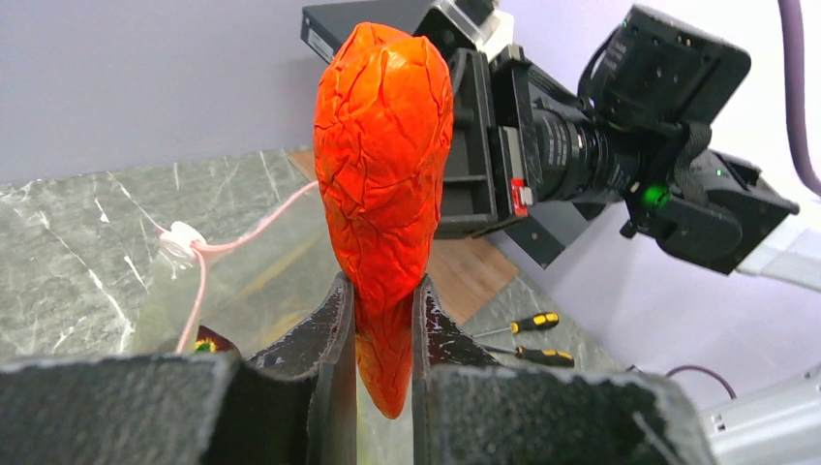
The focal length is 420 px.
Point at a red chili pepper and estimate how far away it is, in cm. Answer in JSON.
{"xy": [383, 120], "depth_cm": 9.0}
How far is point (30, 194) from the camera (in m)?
0.523
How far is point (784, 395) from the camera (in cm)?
37.2
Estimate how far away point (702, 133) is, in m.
0.243
